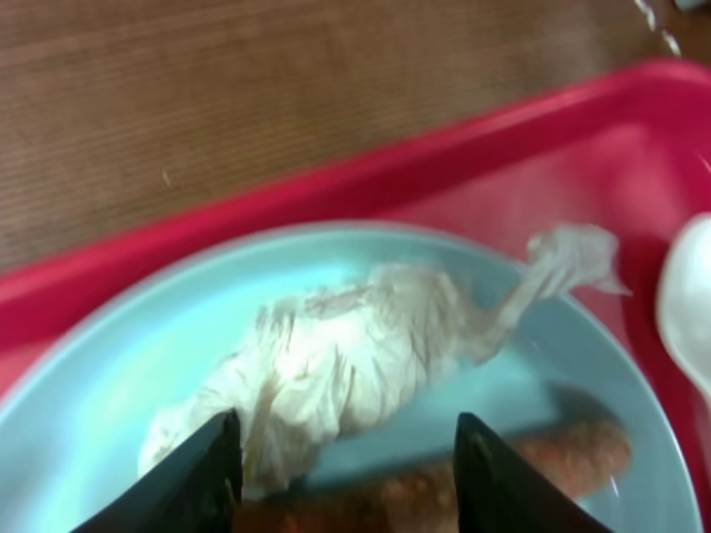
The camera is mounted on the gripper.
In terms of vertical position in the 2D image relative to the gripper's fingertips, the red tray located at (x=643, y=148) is further up.
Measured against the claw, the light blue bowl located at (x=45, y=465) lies left.
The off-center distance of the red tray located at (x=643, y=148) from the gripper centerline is 97 millimeters to the right.
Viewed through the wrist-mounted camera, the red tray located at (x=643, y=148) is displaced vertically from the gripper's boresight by 39 millimeters up.
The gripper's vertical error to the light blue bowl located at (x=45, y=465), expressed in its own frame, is 10 millimeters down.
